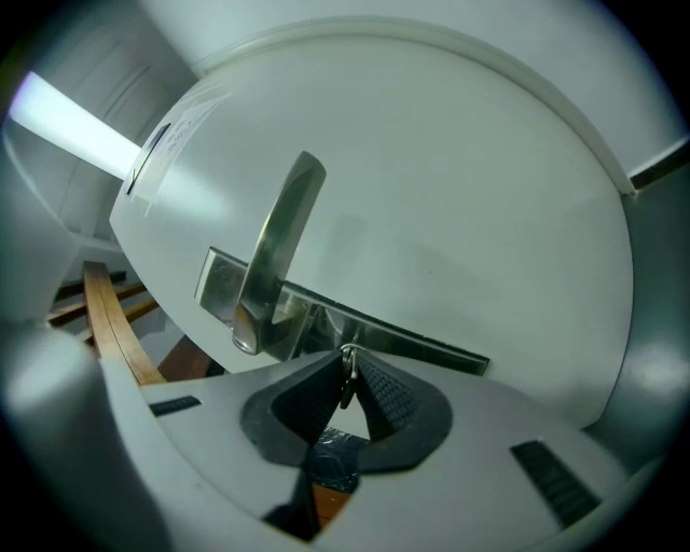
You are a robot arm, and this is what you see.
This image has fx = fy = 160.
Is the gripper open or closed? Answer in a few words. Closed, fingertips together
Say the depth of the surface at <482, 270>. 5.1 in.
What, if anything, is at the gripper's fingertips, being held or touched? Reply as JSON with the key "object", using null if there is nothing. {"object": "small metal item that looks like a key"}
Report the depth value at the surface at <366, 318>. 5.2 in.
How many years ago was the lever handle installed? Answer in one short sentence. The photo can't show when the handle was installed, so I can't tell.
